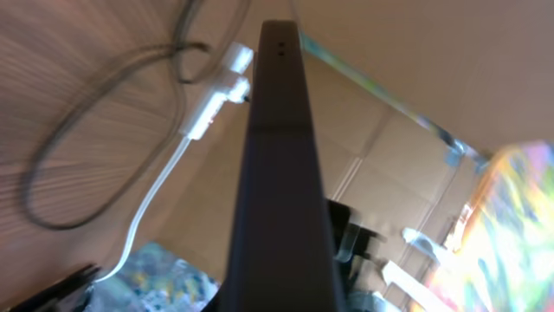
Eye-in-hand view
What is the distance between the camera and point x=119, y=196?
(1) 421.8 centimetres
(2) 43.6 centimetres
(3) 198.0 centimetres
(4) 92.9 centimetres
(2) 43.6 centimetres
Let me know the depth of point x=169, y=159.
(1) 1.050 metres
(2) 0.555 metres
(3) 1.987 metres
(2) 0.555 metres
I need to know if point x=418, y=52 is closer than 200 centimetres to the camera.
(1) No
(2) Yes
(2) Yes
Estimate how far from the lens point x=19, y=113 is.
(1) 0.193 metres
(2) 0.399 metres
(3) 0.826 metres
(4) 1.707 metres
(1) 0.193 metres
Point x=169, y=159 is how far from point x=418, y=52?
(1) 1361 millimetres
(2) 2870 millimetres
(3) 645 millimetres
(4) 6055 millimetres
(3) 645 millimetres
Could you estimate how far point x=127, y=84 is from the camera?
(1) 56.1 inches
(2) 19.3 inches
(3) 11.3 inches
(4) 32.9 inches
(3) 11.3 inches
